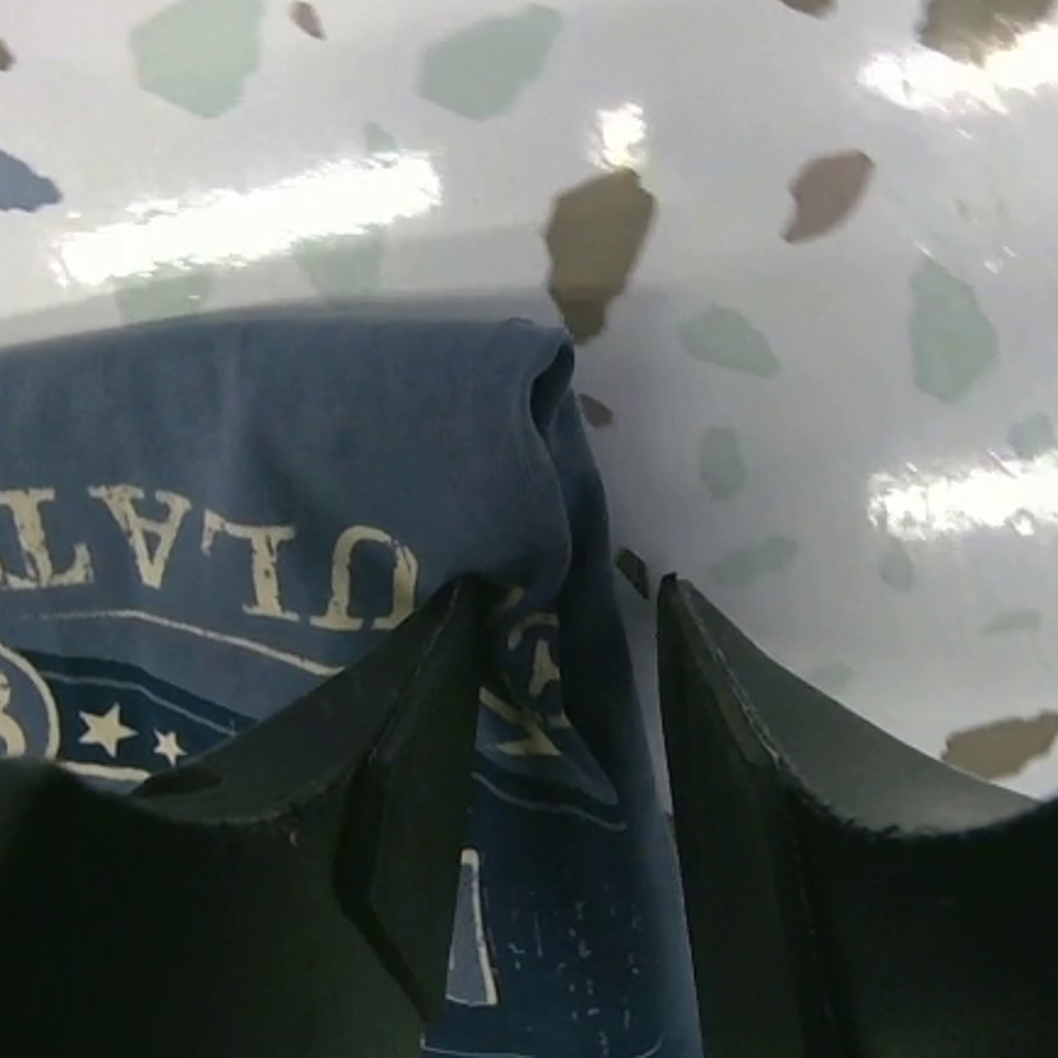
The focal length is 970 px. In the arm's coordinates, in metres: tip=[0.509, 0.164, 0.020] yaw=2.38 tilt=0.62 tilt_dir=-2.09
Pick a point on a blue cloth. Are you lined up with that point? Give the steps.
Blue cloth: at (84, 550)
Spot straight below the gripper: (565, 602)
Gap right in the picture ≈ -0.075 m
Gap up in the picture ≈ 0.007 m
Picture right, in the arm's axes = (cos(yaw), sin(yaw)) = (cos(2.38), sin(2.38)) = (-0.724, 0.690)
Picture up, in the arm's axes = (-sin(yaw), cos(yaw)) = (-0.690, -0.724)
Move = gap right × picture right + gap up × picture up = -0.075 × (-0.724, 0.690) + 0.007 × (-0.690, -0.724) = (0.049, -0.057) m
New position = tip + move = (0.509, 0.164) + (0.049, -0.057) = (0.558, 0.107) m
Distance to move = √(0.049² + (-0.057)²) = 0.075 m
Lined up (within 0.02 m)? 0.075 ≥ 0.02, so no
